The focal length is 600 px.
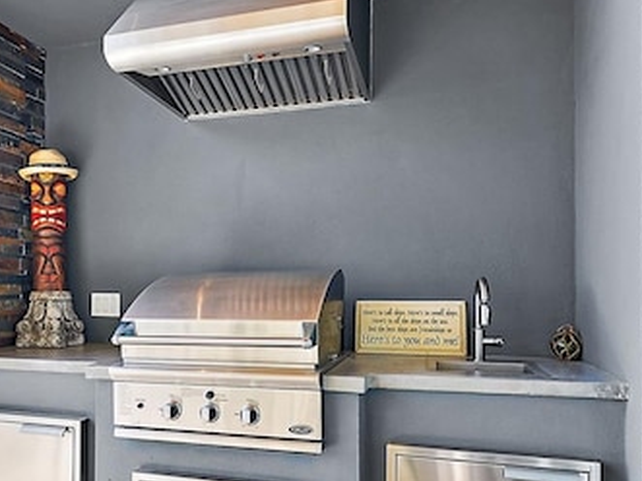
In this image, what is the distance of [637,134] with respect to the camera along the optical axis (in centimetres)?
179

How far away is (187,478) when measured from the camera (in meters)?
2.03

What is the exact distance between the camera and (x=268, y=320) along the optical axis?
2.09m

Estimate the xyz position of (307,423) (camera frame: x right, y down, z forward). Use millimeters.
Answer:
(-50, 612, 1944)

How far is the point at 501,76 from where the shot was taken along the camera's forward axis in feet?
9.01

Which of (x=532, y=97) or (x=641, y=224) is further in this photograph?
(x=532, y=97)

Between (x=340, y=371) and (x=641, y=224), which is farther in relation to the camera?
(x=340, y=371)

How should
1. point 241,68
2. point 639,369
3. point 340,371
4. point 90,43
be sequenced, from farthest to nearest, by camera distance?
1. point 90,43
2. point 241,68
3. point 340,371
4. point 639,369

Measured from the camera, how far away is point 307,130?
292cm

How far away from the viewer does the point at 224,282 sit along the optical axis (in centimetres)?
235

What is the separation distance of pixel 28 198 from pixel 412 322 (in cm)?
207

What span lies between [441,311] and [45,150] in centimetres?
214

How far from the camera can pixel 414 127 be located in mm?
2815

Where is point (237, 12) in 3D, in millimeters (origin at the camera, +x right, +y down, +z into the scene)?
(-319, -838, 2266)

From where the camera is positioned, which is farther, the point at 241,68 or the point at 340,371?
the point at 241,68

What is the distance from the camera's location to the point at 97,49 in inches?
127

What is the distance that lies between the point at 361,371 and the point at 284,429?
35 centimetres

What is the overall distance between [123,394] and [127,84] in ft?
5.81

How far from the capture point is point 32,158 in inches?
114

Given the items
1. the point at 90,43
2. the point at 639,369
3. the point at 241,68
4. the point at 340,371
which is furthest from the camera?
the point at 90,43

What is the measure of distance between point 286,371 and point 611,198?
121 cm

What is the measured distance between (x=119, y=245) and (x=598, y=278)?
2.24 meters

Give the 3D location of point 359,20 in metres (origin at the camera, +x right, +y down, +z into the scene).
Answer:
(0.14, -0.89, 2.53)
